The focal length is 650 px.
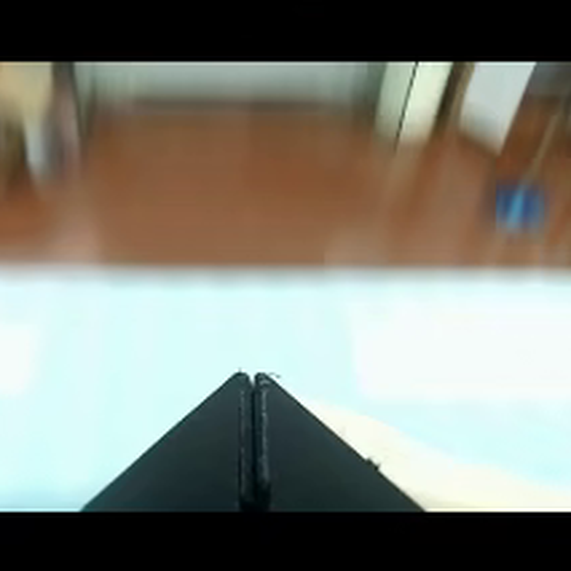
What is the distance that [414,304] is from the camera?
956 millimetres

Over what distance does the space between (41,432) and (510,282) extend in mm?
710

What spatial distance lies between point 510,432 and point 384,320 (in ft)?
0.741

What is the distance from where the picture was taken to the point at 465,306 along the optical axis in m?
0.961

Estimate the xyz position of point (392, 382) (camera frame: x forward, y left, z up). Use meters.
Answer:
(0.852, -0.141, -0.127)

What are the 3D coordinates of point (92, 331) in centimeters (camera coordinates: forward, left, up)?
(86.0, 26.0, -6.2)

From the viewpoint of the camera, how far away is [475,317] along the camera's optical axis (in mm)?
949

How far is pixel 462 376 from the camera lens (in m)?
0.870

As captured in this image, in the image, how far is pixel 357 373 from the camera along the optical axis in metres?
0.855

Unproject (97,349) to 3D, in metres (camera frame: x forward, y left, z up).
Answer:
(0.838, 0.247, -0.085)

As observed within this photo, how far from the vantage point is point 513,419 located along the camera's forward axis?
827mm

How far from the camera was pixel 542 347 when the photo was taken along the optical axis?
92.3 centimetres

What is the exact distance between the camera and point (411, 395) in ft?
2.751

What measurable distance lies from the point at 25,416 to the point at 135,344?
0.547 feet

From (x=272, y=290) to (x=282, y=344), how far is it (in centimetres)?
10.1

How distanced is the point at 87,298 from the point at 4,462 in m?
0.265

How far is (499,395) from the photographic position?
2.798 feet

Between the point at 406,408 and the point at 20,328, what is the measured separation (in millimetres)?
519
